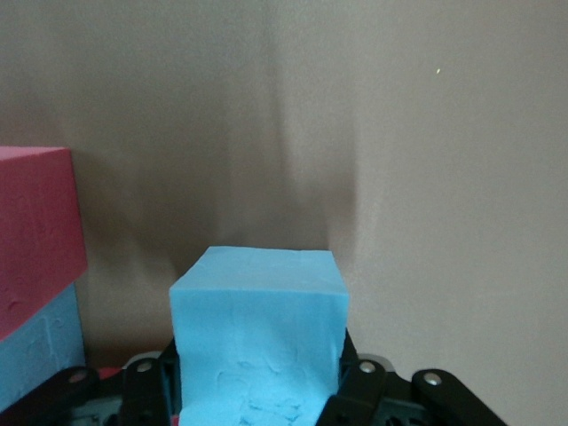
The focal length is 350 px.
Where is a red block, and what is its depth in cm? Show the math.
Position in the image: (42, 246)
Edges: (43, 148), (43, 306)
Apparent size = 306 - 148 = 158 px
Physical size ~ 6.4 cm
Depth = focal length * physical size / apparent size = 350 * 6.4 / 158 = 14.2 cm
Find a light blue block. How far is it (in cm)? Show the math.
Position in the image: (259, 314)
Edges: (175, 336), (343, 336)
Apparent size = 343 - 175 = 168 px
Physical size ~ 5.8 cm
Depth = focal length * physical size / apparent size = 350 * 5.8 / 168 = 12.1 cm
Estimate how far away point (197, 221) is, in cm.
16.6
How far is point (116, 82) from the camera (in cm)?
14.7
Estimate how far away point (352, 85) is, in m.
0.153
